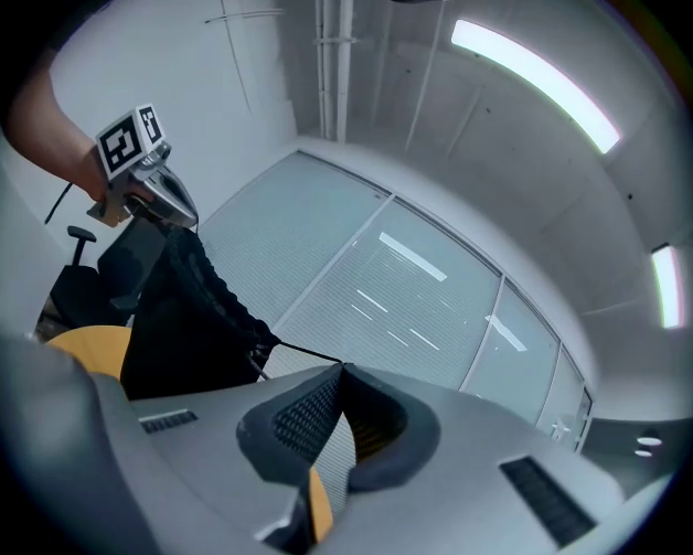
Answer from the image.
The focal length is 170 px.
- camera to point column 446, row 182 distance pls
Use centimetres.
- 132.4 centimetres
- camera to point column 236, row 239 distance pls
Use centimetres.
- 105.2 centimetres
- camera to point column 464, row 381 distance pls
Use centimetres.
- 78.3 centimetres
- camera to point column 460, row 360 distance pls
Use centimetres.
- 83.1 centimetres
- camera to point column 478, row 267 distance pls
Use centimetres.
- 105.9 centimetres
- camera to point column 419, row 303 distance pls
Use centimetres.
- 94.5 centimetres
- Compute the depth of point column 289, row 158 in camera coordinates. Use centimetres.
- 139.0 centimetres
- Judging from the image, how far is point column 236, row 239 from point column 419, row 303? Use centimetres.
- 130.0 centimetres
